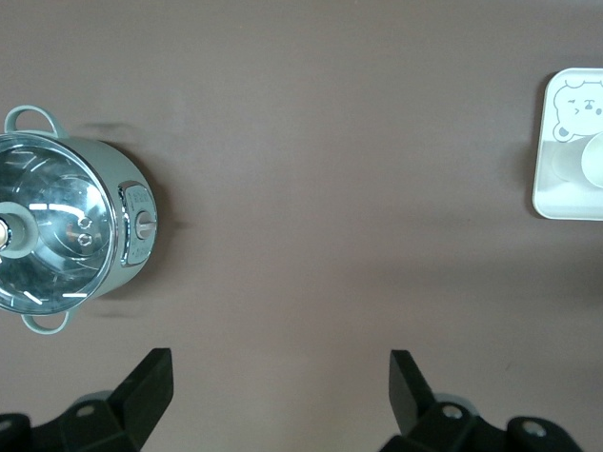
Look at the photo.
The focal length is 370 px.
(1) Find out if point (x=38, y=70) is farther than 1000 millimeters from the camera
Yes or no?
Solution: No.
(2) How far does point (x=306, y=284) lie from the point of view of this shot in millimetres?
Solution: The camera is 607 millimeters from point (x=306, y=284).
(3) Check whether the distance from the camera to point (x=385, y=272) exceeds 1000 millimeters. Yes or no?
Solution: No.
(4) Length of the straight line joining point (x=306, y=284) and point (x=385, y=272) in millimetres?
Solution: approx 130 millimeters
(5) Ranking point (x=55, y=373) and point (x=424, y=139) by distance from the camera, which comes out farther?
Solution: Point (x=55, y=373) sits farther back.
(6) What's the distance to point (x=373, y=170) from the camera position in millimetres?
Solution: 577 millimeters from the camera.
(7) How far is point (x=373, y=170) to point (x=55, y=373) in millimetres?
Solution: That's roughly 661 millimeters.
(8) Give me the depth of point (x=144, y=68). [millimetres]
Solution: It's 578 millimeters away.
